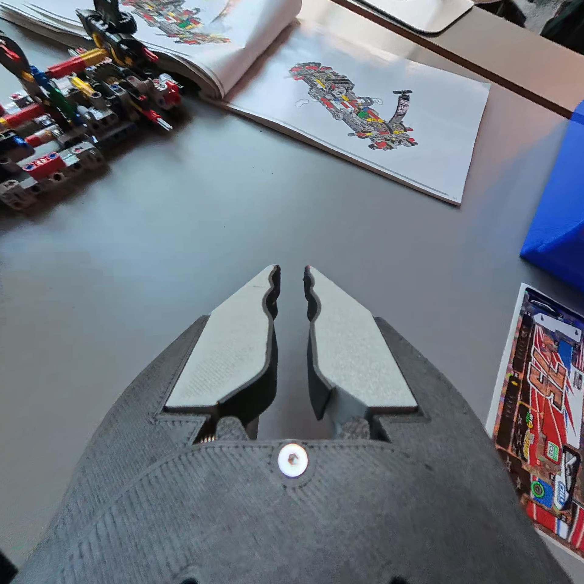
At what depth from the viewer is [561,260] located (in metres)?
0.181

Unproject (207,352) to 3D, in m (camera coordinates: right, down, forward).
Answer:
(-0.027, 0.020, 0.079)

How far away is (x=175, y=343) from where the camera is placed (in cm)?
8.2

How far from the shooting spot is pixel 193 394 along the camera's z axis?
0.218 feet

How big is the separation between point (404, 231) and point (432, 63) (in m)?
0.270

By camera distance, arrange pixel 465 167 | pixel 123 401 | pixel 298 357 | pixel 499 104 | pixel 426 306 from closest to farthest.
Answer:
pixel 123 401
pixel 298 357
pixel 426 306
pixel 465 167
pixel 499 104

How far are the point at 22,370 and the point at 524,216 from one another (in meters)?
0.404

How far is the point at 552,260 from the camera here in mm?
188

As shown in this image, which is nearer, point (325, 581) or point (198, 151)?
point (325, 581)

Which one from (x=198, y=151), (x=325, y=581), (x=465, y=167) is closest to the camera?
(x=325, y=581)

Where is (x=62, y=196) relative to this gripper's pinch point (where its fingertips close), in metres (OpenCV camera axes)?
(-0.176, -0.059, 0.036)

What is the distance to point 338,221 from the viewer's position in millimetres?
207

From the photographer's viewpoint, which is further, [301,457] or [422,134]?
[422,134]

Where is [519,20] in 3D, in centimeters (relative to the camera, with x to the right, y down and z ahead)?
(150.0, -179.1, 161.5)

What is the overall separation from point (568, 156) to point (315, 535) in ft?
1.237

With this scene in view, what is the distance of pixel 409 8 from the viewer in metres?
0.348

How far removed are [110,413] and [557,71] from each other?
1.942ft

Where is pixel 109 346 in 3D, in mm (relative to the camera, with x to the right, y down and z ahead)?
(-114, 34, 153)

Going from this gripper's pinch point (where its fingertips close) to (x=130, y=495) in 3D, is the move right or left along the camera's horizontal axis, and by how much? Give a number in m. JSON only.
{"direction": "left", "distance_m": 0.029}

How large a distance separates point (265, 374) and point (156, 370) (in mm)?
32

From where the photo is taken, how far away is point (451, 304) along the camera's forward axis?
0.189m

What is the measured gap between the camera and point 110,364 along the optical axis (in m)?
0.150

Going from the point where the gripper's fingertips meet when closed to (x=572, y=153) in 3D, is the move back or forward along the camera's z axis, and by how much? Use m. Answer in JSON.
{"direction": "forward", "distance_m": 0.080}

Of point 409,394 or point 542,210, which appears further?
point 542,210

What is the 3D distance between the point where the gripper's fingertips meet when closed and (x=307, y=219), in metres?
0.071

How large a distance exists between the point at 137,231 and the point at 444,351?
0.793 feet

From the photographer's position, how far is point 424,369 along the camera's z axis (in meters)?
0.075
